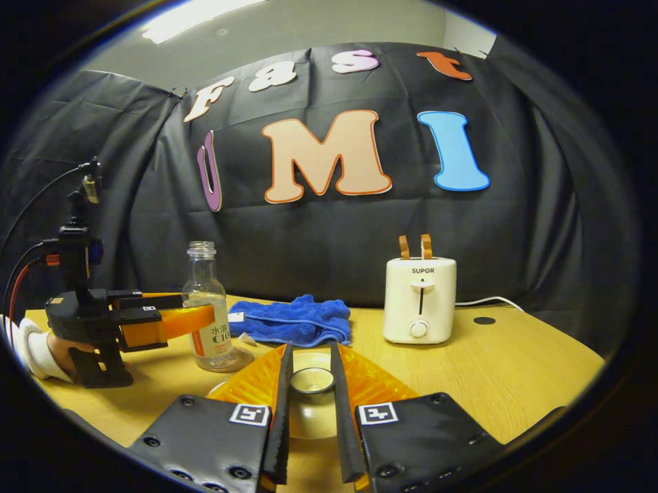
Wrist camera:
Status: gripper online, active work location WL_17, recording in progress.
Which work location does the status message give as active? WL_17
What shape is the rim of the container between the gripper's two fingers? The rim is round.
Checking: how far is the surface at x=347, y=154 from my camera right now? 22.5 inches
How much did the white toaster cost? The photo doesn't show the toaster's price, so I can't tell.
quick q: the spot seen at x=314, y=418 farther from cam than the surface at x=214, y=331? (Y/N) N
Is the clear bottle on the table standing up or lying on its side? Standing upright
